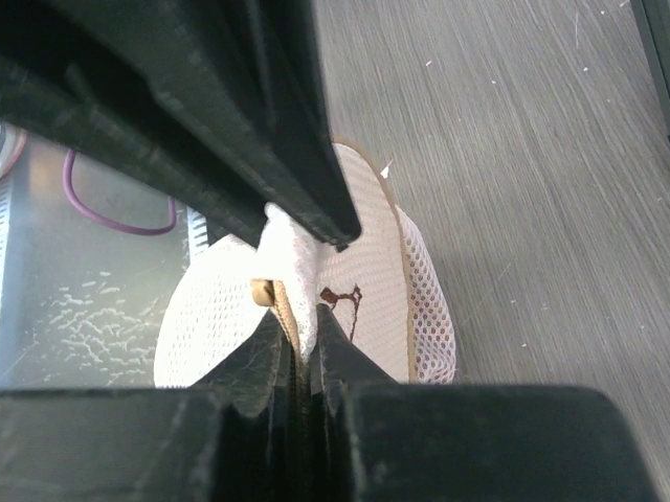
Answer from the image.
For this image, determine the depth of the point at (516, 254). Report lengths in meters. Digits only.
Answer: 0.375
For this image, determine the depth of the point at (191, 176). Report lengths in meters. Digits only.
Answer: 0.105
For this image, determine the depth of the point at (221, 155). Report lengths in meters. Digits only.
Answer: 0.099
